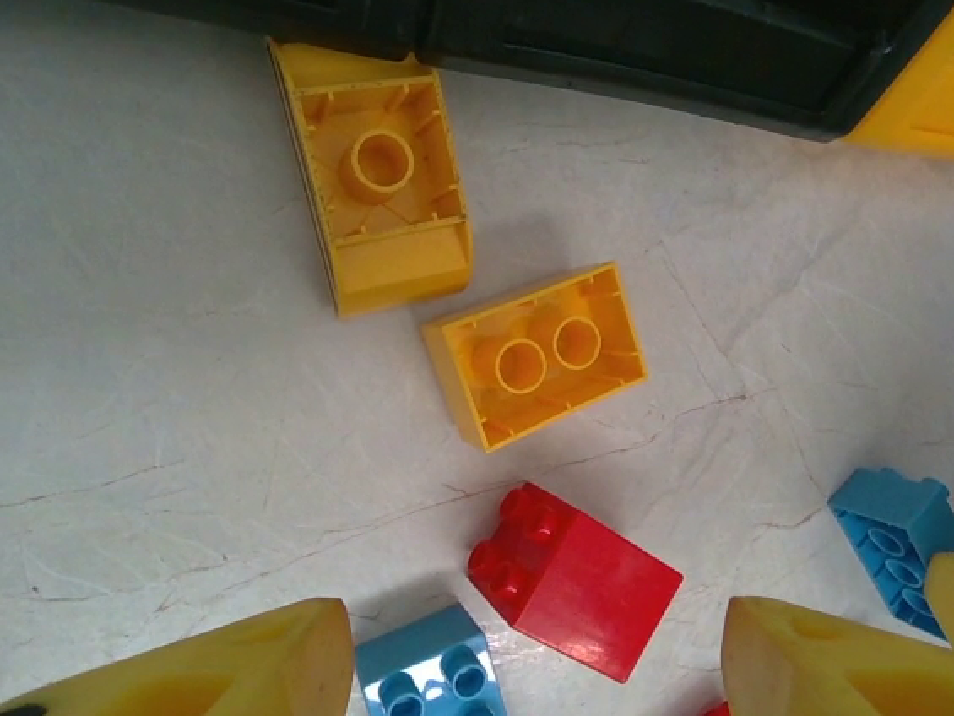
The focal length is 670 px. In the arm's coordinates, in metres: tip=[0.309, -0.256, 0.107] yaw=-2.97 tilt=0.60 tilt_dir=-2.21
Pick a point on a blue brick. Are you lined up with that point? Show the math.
Blue brick: pixel (426, 676)
Where the gripper would land if it went straight down: (385, 504)
Gap right in the picture ≈ 0.005 m
Gap up in the picture ≈ -0.038 m
Picture right, in the arm's axes = (cos(yaw), sin(yaw)) = (cos(-2.97), sin(-2.97)) = (-0.985, -0.171)
Picture up, in the arm's axes = (-sin(yaw), cos(yaw)) = (0.171, -0.985)
Move = gap right · picture right + gap up · picture up = 0.005 · (-0.985, -0.171) + (-0.038) · (0.171, -0.985) = (-0.011, 0.037) m
Target = tip + move = (0.309, -0.256) + (-0.011, 0.037) = (0.298, -0.219) m
Distance to move = √((-0.011)² + 0.037²) = 0.039 m
Lined up (within 0.02 m)? 0.039 ≥ 0.02, so no
